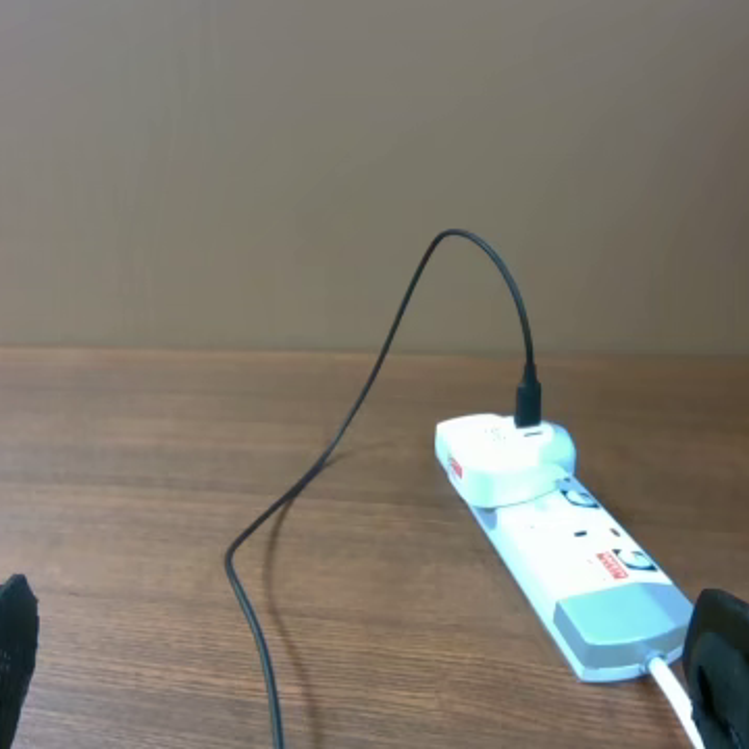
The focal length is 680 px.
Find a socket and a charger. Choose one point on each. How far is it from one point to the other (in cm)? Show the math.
Socket: at (560, 539), depth ≈ 34.5 cm
Charger: at (506, 458), depth ≈ 36.6 cm
Offset in the image plane ≈ 4.6 cm
Depth offset = 36.6 − 34.5 = 2.1 cm
Distance = √(offset in the image plane² + depth offset²) = √(4.6² + 2.1²) = 5.1 cm
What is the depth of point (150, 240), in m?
0.621
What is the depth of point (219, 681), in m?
0.307
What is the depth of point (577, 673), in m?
0.301
